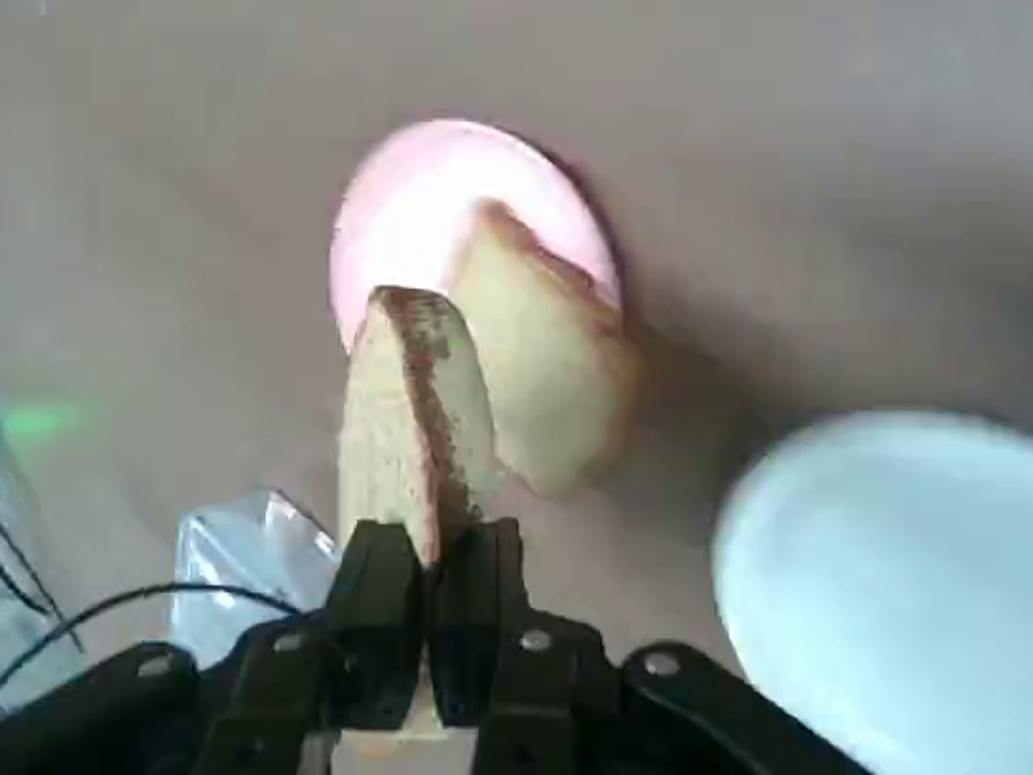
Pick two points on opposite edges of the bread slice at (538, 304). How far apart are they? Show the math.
Actual size ≈ 14.2 cm
Endpoints: (510, 213), (590, 475)
Size in pixels = √((590 − 510)² + (475 − 213)²) = 274 px
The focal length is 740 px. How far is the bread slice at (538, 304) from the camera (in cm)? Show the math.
Depth = focal length × actual size / size in pixels = 740 × 14.2 / 274 = 38.4 cm
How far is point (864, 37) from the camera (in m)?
0.294
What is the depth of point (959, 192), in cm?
28.4
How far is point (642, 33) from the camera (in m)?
0.349
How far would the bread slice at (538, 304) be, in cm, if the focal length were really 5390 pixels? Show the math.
Depth = focal length × actual size / size in pixels = 5390 × 14.2 / 274 = 279.3 cm
